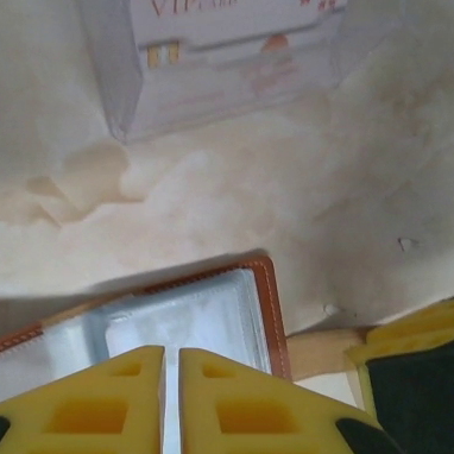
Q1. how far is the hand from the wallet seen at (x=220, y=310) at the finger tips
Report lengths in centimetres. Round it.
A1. The gap from the gripper tips to the wallet seen at (x=220, y=310) is around 10cm.

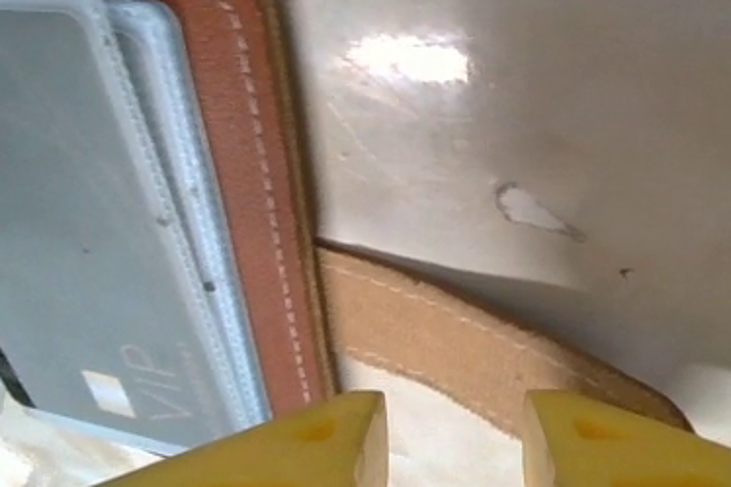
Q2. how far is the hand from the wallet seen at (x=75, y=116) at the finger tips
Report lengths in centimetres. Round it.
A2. The gap from the gripper tips to the wallet seen at (x=75, y=116) is around 6cm.

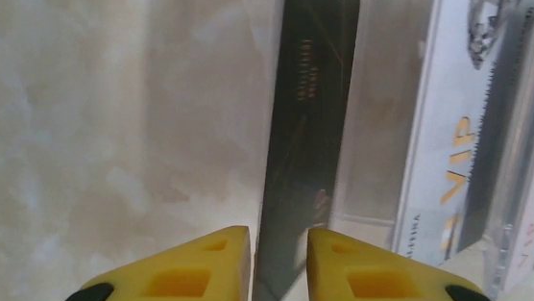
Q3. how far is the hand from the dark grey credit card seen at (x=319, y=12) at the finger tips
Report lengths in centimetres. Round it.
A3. The gap from the gripper tips to the dark grey credit card seen at (x=319, y=12) is around 6cm.

